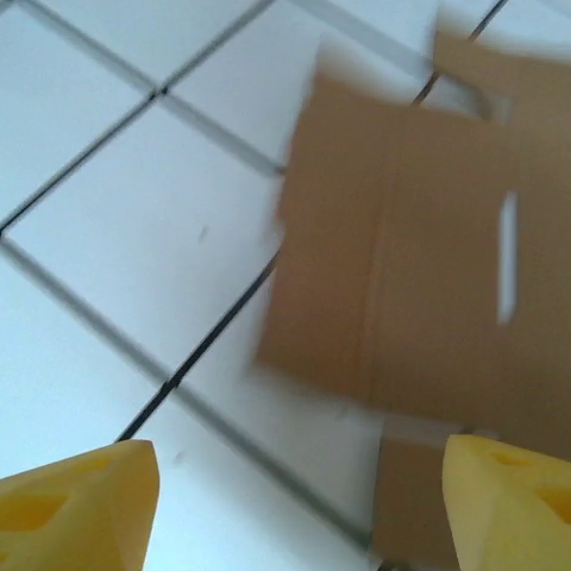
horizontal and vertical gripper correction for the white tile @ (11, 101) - left 134 millimetres, up 54 millimetres
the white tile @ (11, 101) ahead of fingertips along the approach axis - 167 millimetres
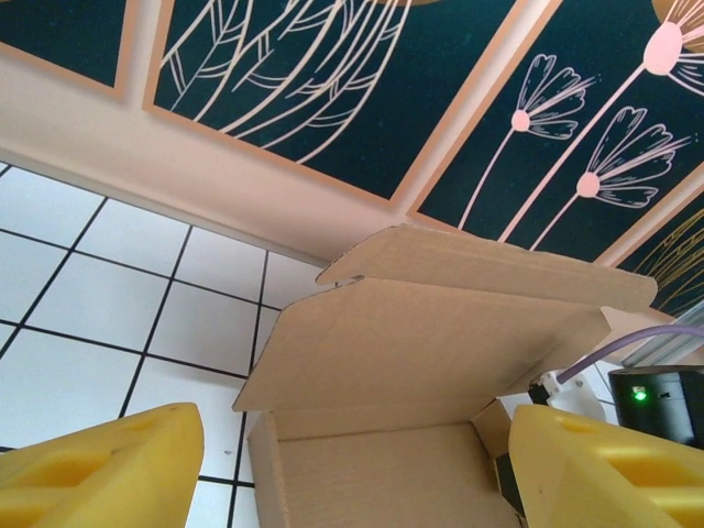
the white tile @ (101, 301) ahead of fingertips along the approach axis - 284 millimetres
